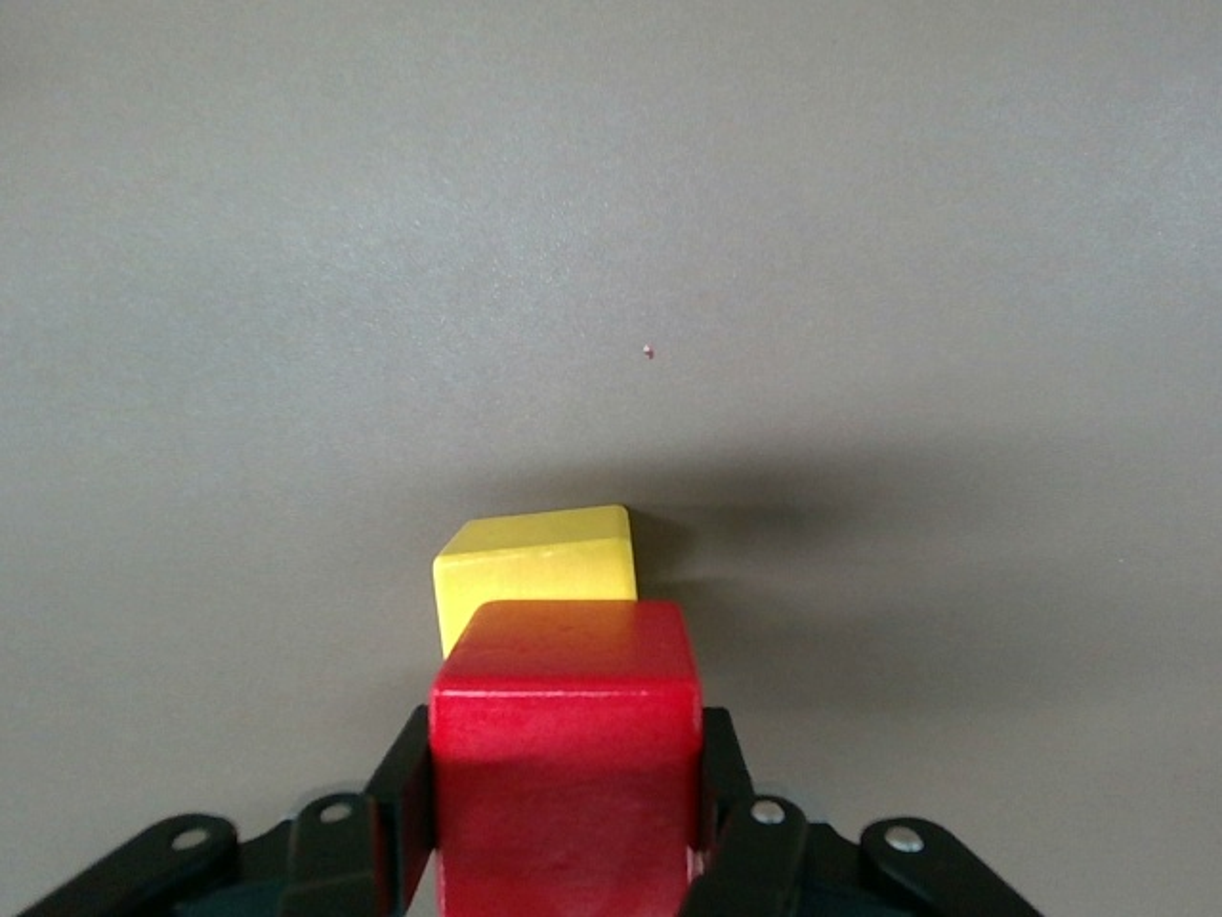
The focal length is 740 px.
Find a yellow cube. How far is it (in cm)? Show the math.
Pixel: (537, 560)
Edges: (435, 596), (631, 536)
Size in pixels = sqrt((631 - 435)**2 + (596 - 536)**2) = 205 px
Physical size ~ 5.0 cm
Depth = focal length * physical size / size in pixels = 740 * 5.0 / 205 = 18.0 cm
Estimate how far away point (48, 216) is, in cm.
21.2
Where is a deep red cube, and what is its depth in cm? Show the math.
Pixel: (566, 755)
Edges: (432, 758), (699, 758)
Size in pixels = 699 - 432 = 267 px
Physical size ~ 5.0 cm
Depth = focal length * physical size / size in pixels = 740 * 5.0 / 267 = 13.9 cm
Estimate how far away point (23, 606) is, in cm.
22.6
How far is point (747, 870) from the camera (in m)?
0.097
